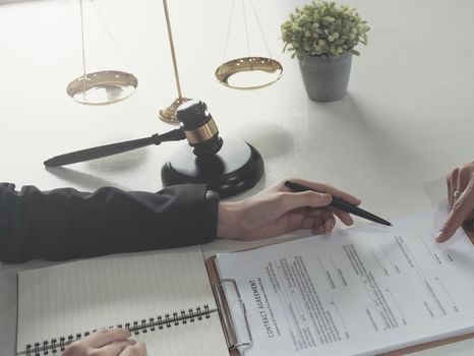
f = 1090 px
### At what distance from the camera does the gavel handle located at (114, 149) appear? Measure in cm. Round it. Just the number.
147

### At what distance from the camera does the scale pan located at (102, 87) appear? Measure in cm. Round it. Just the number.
153

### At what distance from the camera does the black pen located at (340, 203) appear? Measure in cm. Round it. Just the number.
136

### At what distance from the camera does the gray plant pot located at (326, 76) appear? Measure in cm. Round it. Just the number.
160

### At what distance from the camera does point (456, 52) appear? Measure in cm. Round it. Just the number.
177

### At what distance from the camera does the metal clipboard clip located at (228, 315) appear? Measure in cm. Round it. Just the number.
124

